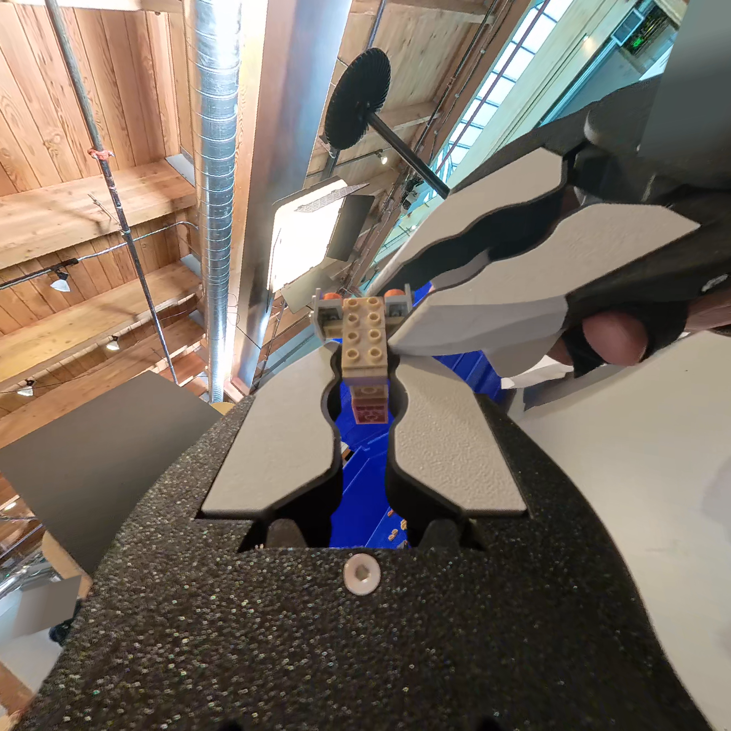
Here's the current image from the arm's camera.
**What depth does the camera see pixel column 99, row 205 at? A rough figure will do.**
I'd say 220 cm.

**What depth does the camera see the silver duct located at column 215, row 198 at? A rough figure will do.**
I'd say 224 cm.

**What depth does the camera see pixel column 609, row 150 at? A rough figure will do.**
I'd say 11 cm.

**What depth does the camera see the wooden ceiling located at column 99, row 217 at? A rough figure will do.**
I'd say 219 cm.

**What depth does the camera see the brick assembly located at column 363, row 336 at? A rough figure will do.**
I'd say 12 cm.

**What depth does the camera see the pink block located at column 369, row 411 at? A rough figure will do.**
I'd say 13 cm.

